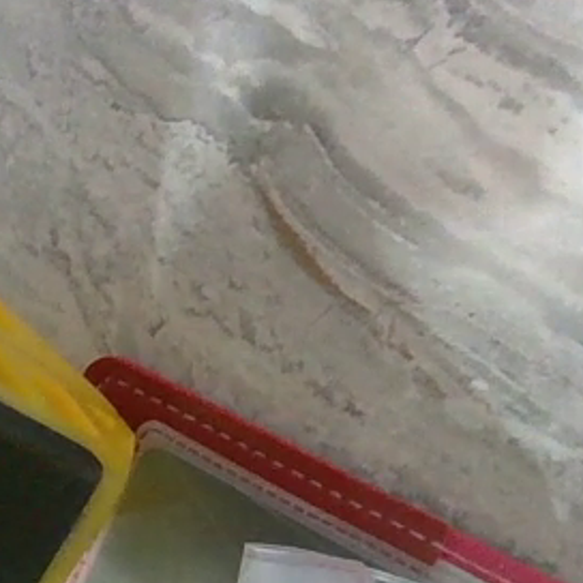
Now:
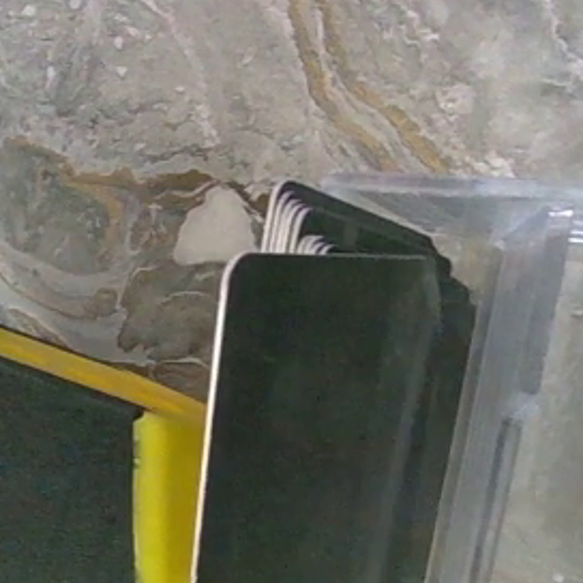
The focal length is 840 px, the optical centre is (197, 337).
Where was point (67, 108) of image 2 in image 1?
out of view
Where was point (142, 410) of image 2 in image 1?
moved
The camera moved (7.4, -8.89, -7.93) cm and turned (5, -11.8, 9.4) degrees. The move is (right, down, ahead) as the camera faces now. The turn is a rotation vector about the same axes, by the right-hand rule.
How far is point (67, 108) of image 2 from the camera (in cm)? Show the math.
Same point in image 1: out of view, so can't triangulate
Depth ≈ 20.0 cm
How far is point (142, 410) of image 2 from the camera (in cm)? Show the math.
Same point in image 1: it moved, so can't triangulate
Depth ≈ 12.5 cm
